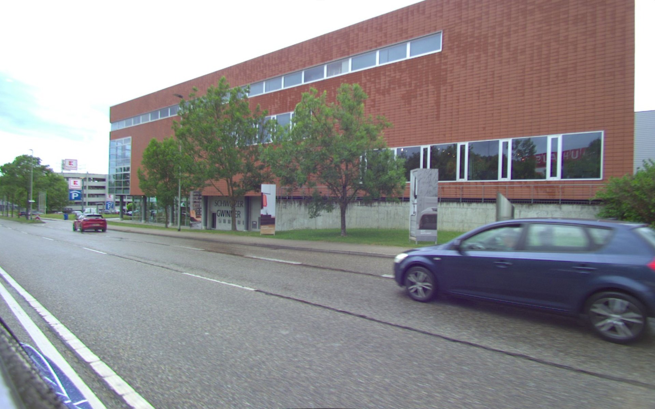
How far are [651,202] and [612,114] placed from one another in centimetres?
693

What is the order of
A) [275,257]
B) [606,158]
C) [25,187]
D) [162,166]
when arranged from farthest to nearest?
[25,187] > [162,166] > [606,158] > [275,257]

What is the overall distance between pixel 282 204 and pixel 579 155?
2189 cm

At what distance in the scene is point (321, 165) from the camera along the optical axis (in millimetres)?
16257

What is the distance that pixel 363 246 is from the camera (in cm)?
1438

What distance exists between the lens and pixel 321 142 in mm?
18278

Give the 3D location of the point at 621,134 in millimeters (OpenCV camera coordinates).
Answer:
(15511, -3492, 17678)

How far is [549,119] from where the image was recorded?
19545 millimetres

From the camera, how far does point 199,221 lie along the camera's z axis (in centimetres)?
2730

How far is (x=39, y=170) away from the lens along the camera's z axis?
180 ft

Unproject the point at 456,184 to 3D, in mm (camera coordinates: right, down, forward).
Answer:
(8294, -1098, 20988)

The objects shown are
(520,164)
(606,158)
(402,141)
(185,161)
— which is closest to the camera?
(606,158)

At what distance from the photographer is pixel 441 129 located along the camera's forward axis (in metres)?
23.1

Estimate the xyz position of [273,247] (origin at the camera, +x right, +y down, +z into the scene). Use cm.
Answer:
(-226, 197, 1574)

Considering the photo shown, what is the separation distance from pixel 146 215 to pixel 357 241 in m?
44.7

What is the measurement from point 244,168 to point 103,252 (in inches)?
490

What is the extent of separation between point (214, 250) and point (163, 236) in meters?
11.3

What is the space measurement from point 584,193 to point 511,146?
453cm

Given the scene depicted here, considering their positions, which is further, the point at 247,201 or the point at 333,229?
the point at 247,201

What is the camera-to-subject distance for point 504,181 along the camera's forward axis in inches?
822

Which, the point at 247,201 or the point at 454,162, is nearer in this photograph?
the point at 454,162

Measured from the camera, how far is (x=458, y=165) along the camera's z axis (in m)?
22.5

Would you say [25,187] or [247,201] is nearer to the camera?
[247,201]
